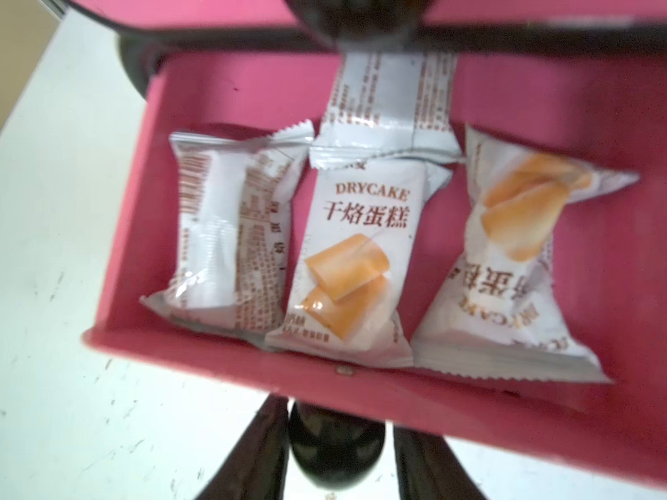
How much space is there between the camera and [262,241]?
117 millimetres

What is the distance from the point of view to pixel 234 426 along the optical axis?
0.174 m

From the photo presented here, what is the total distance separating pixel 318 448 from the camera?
74 mm

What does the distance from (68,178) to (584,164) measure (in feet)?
1.152

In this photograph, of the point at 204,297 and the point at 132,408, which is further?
the point at 132,408

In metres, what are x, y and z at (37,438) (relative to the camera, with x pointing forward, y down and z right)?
(0.195, 0.120, -0.200)

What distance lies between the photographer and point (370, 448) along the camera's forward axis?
0.245 ft

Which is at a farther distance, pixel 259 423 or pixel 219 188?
pixel 219 188

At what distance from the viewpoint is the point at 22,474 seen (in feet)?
0.628

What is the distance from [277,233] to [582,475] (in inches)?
7.49

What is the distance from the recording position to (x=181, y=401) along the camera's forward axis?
184 millimetres

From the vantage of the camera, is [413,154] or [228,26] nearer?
[228,26]

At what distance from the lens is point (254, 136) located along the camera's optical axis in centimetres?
12.7

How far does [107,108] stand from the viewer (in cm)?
26.0

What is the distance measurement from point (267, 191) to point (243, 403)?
13.0 centimetres

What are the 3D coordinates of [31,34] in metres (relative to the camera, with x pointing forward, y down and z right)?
(0.323, -0.228, -0.340)

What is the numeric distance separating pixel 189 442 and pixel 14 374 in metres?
0.149

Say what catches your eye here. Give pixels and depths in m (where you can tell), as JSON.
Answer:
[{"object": "open tray", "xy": [185, 355]}, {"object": "round black knob", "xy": [333, 458], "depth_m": 0.073}]
